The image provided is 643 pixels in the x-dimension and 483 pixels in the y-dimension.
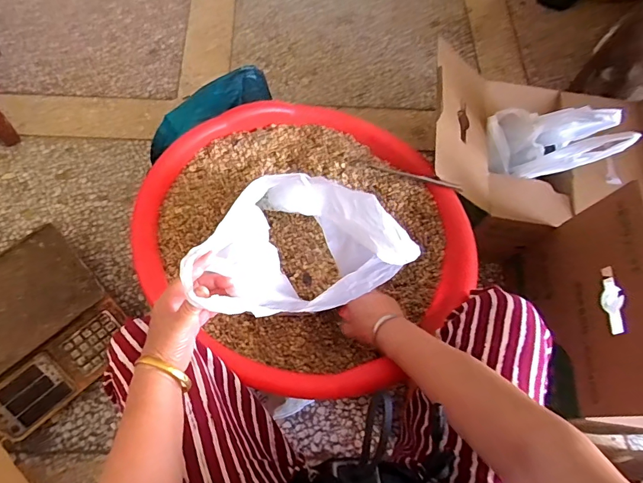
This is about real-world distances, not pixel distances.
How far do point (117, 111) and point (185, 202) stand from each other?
0.698 metres

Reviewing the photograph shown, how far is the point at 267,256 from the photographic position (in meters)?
0.570

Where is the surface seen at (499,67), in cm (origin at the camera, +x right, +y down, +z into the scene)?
(60.0, -59.2, 153.2)

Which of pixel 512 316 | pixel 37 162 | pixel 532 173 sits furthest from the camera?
pixel 37 162

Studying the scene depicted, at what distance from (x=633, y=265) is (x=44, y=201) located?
1298mm

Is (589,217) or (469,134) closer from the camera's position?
(589,217)

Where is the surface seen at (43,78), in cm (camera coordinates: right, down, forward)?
(-87.8, -51.2, 123.9)

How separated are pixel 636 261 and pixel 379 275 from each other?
0.445m

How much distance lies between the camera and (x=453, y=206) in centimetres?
82.3

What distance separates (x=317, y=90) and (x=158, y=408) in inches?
46.78

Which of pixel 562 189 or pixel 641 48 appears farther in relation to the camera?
pixel 641 48

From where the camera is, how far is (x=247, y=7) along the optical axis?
4.940 ft

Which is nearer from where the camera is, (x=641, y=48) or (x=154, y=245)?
(x=154, y=245)

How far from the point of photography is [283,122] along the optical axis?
895 mm

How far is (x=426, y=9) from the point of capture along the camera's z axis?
61.93 inches

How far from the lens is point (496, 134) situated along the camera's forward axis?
1.022 meters

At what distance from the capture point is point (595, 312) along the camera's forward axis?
0.782 meters

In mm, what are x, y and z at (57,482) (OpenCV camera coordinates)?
(-553, 503, 789)

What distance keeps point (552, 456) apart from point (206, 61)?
1.370 metres

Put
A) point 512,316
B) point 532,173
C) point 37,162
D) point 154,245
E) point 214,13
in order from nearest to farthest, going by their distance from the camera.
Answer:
point 512,316 < point 154,245 < point 532,173 < point 37,162 < point 214,13

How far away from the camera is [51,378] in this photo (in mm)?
808

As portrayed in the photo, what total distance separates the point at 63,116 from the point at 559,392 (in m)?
1.436

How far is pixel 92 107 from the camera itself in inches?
47.54
